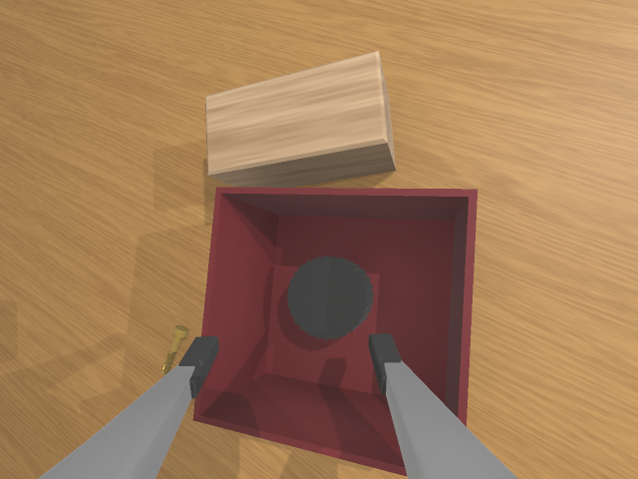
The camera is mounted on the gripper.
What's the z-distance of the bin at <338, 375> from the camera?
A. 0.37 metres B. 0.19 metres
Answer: B.
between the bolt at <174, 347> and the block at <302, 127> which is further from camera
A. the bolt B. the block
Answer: A.
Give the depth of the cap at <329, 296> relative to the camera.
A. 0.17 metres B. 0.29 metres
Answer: A.
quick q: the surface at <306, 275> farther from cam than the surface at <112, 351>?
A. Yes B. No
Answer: B.
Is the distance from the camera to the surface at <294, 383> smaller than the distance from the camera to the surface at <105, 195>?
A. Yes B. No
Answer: A.
